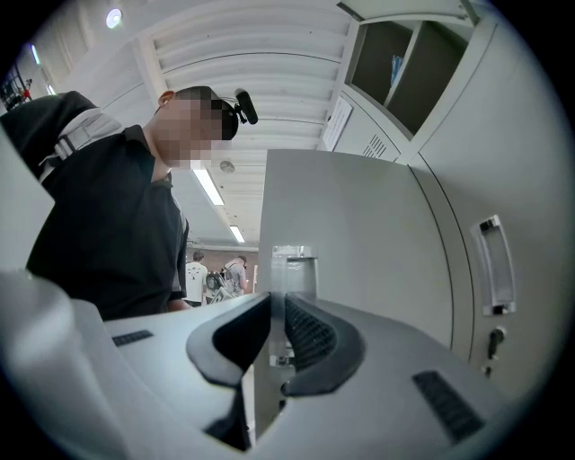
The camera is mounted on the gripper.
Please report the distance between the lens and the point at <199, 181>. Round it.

It's about 181 centimeters away.

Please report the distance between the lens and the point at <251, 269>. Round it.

It's about 436 centimeters away.

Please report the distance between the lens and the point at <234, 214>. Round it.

It's about 344 centimeters away.

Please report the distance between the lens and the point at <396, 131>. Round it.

It's about 19 centimeters away.

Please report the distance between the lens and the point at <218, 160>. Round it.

It's about 191 centimeters away.

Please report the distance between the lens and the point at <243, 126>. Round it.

It's about 145 centimeters away.

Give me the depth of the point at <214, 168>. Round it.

205 centimeters from the camera.

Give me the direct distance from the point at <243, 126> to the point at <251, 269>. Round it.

Roughly 398 centimeters in a straight line.

